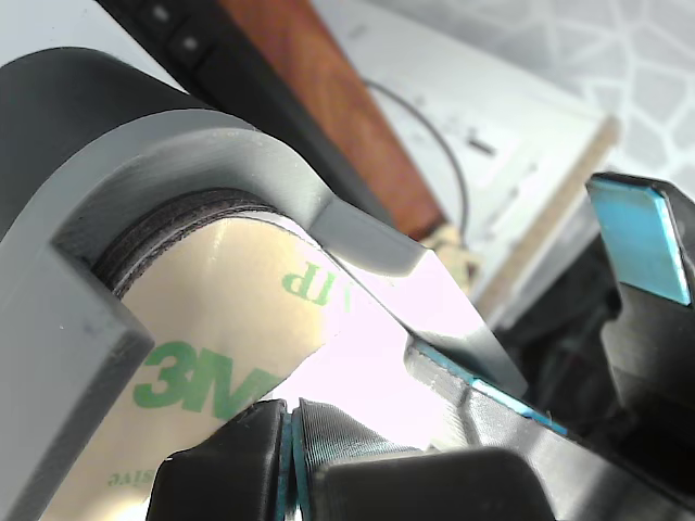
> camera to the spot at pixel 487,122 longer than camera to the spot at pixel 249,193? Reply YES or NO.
YES
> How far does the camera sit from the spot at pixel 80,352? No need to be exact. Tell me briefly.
Somewhere near 0.08 metres.
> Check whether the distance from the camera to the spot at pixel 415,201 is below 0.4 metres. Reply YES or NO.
NO
